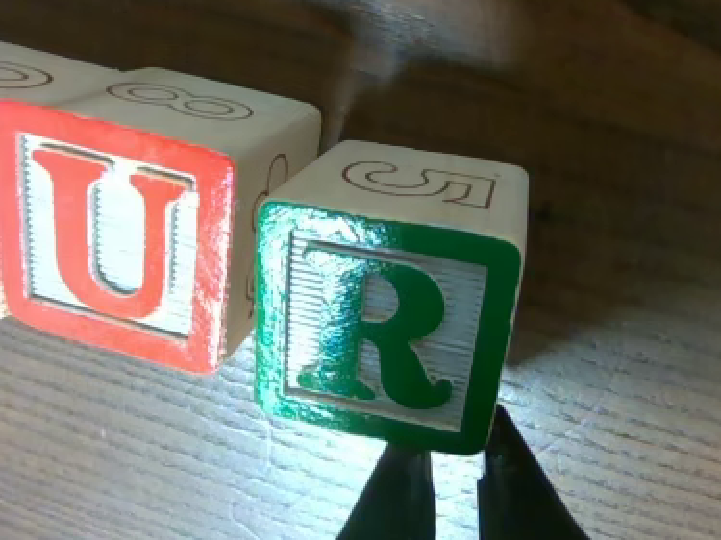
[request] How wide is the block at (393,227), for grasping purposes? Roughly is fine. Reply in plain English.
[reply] Probably around 0.03 m.
